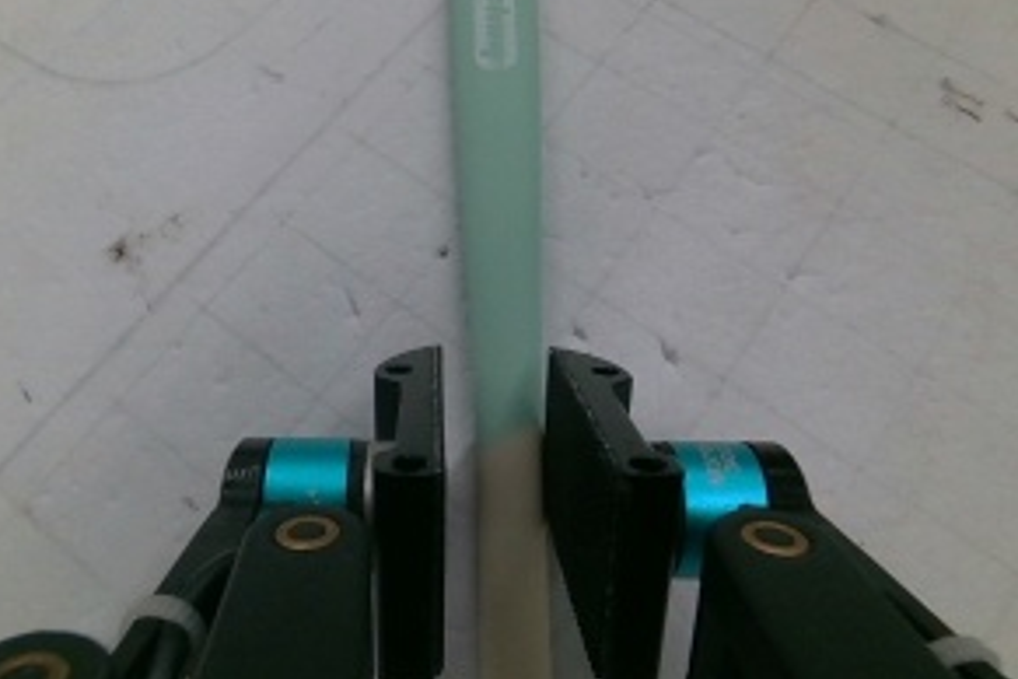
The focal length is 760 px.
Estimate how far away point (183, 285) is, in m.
0.12
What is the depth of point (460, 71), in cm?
13.3
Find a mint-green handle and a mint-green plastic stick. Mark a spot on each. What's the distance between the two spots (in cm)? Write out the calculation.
Mint-green handle: pixel (512, 131), depth ≈ 12.7 cm
Mint-green plastic stick: pixel (491, 229), depth ≈ 12.3 cm
Offset in the image plane ≈ 1.8 cm
Depth offset = 12.7 − 12.3 = 0.4 cm
Total distance = √(offset in the image plane² + depth offset²) = √(1.8² + 0.4²) = 1.8 cm
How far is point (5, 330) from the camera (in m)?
0.12
